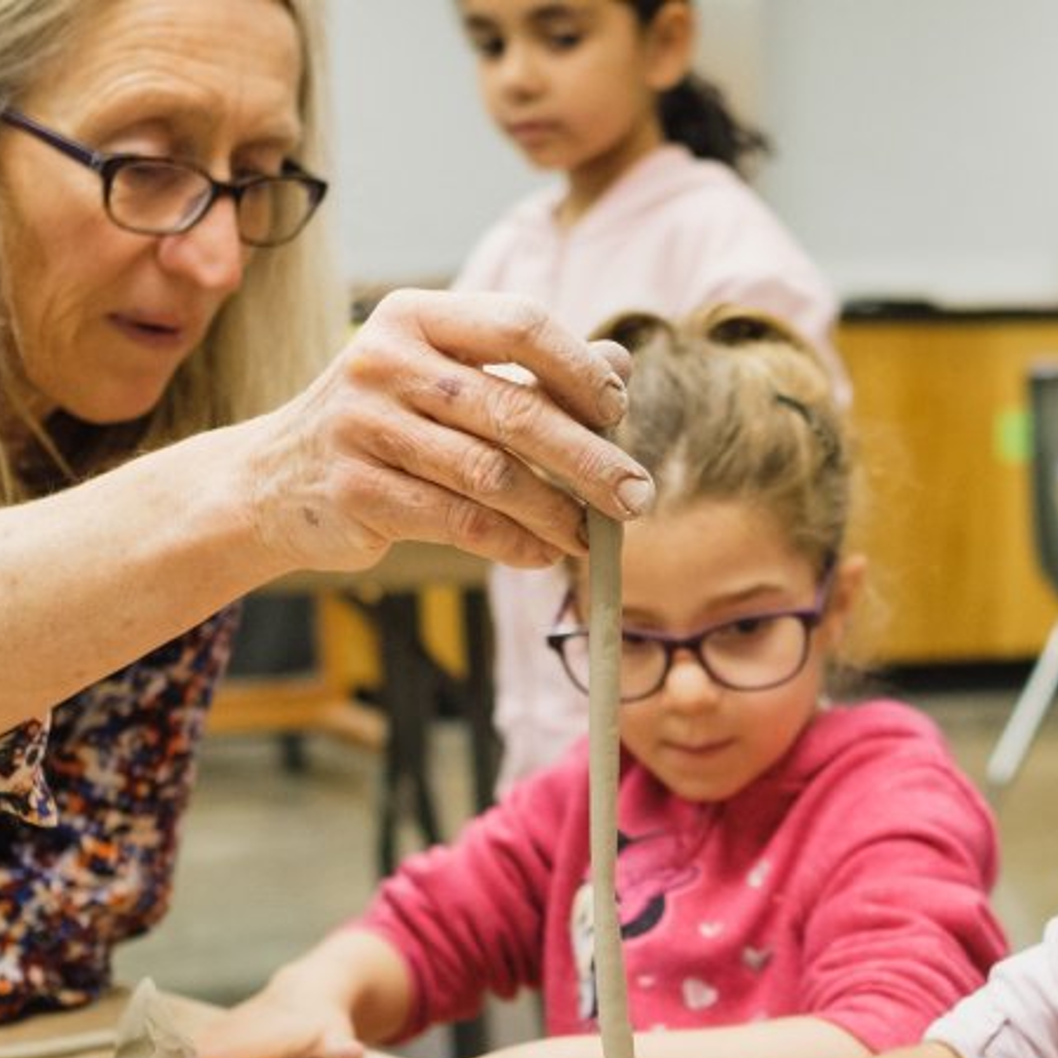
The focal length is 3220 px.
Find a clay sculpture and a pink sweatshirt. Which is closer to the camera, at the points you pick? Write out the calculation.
Clay sculpture: pixel (604, 870), depth: about 108.7 cm
Pink sweatshirt: pixel (724, 891), depth: about 152.9 cm
Compare the depths: 108.7 < 152.9
Answer: clay sculpture
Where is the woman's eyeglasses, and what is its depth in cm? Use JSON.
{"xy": [187, 192], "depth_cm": 145.2}
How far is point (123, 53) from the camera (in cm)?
142.7
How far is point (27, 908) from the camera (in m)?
1.463
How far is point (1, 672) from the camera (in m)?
1.226
